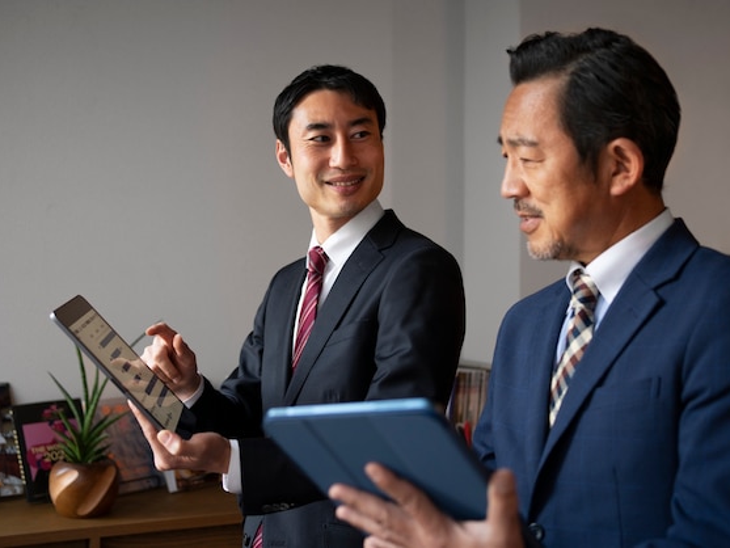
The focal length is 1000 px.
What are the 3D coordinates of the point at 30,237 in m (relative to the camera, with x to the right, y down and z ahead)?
(-1.03, -0.11, 3.11)

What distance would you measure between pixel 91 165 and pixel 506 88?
1.39m

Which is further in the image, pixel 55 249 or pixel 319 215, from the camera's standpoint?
pixel 55 249

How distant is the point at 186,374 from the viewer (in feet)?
6.85

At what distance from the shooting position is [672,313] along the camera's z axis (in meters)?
1.32

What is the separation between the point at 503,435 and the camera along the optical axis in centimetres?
151

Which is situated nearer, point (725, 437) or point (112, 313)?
point (725, 437)

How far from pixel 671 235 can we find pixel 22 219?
2.25 metres

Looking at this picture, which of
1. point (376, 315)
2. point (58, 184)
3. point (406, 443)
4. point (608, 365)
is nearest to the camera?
point (406, 443)

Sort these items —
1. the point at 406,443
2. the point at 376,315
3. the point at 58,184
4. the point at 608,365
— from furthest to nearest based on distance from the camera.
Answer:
the point at 58,184, the point at 376,315, the point at 608,365, the point at 406,443

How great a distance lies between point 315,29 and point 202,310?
1017mm

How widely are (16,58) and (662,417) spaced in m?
2.45

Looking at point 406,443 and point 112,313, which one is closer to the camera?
point 406,443

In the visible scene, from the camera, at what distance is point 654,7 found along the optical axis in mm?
3559

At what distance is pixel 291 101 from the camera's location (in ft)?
7.08

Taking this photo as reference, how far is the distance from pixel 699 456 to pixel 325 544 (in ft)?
3.00

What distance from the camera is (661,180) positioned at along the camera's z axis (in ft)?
4.68

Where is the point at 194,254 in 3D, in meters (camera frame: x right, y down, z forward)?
(-0.55, -0.06, 3.28)

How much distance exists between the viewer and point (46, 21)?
3.10 m

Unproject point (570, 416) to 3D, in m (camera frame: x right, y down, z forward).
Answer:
(0.28, 0.19, 1.36)

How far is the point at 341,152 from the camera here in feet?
6.82

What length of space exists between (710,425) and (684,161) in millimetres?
2617

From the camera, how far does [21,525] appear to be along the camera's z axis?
9.02 feet
